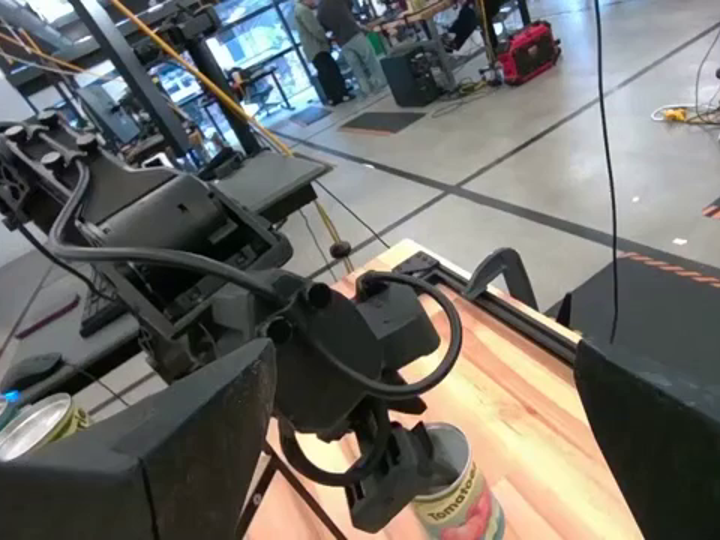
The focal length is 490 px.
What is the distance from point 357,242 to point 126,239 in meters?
2.841

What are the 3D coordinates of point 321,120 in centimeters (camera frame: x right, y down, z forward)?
(-47.9, -190.4, 626.7)

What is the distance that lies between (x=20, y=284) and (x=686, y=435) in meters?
6.195

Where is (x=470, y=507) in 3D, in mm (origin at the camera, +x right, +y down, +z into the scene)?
(74, 160, 321)

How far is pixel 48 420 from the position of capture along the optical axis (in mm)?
378

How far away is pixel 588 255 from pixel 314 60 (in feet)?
14.927

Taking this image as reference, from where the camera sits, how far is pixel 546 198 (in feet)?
8.355

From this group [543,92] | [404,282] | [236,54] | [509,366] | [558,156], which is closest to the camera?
[404,282]

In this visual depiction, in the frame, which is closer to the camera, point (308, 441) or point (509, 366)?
point (509, 366)

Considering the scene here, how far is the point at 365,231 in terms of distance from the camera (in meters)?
3.161

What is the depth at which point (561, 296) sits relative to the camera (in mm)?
1878

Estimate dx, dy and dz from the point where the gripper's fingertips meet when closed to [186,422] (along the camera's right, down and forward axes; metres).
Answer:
(-0.041, 0.002, -0.039)

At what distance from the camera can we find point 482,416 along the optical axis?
51.1 centimetres

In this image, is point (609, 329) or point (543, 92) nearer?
point (609, 329)

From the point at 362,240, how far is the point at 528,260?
3.903 ft

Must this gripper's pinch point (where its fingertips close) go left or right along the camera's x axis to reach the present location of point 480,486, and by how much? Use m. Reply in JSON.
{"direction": "right", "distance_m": 0.067}

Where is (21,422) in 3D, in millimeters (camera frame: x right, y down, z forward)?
(-266, 120, 394)

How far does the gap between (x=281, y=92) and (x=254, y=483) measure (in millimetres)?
5918

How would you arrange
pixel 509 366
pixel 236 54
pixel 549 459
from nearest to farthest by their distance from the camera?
pixel 549 459
pixel 509 366
pixel 236 54

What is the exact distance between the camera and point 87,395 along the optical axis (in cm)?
96.9

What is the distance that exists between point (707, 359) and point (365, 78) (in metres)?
5.252

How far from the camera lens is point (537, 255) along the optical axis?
7.132 ft

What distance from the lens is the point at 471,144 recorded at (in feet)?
11.957

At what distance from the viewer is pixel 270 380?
0.105 meters

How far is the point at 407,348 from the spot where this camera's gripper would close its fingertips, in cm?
20.5

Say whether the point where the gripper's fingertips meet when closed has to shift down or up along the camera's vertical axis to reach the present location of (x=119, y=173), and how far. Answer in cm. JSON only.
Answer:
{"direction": "up", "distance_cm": 7.9}

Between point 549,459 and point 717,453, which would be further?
point 549,459
